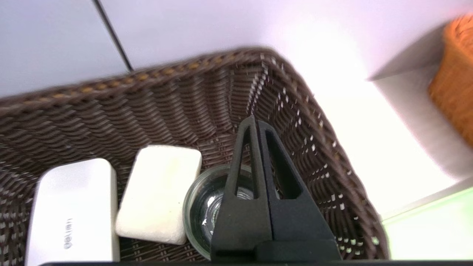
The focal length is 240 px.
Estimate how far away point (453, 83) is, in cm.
27.8
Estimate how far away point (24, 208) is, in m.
0.220
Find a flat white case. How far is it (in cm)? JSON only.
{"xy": [71, 212], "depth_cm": 19.5}
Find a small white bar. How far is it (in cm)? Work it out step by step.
Position in the image: (158, 193)
Edges: (149, 240), (168, 145)
Apparent span = sqrt((168 - 149)**2 + (240 - 145)**2) = 97 px
Actual span ~ 8.4 cm
Distance from the camera = focal length * actual span / apparent span = 240 * 8.4 / 97 = 20.8 cm
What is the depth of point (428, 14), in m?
0.250
